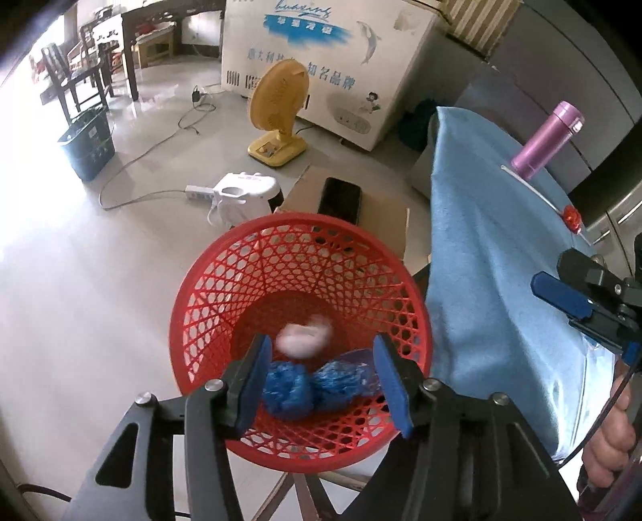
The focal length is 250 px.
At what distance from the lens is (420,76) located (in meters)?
0.87

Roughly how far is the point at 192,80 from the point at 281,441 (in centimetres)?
215.9

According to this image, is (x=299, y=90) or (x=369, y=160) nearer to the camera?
(x=299, y=90)

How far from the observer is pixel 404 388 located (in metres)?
0.07

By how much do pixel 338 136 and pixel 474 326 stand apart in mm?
1221

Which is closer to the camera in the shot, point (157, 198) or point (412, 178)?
point (157, 198)

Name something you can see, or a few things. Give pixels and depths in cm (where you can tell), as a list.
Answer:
- cardboard box (385, 217): 43.5 cm
- blurred paper ball (303, 341): 28.4 cm
- purple flask (548, 140)
- red basket (225, 281): 22.8 cm
- chest freezer (321, 52)
- fan (279, 110): 80.3 cm

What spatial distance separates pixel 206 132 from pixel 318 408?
129.1 cm

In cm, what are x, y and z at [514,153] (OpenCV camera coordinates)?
(48.3, -30.0, 41.1)

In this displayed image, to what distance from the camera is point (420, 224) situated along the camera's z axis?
1.02 m

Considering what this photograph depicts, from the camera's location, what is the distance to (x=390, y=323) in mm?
265

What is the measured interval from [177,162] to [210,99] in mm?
644

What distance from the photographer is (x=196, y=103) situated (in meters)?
1.10

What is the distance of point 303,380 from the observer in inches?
9.26

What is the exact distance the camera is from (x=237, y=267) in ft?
0.80

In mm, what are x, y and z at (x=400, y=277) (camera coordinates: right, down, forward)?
(82, 3, 240)

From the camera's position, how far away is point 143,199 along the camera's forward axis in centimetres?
78.7
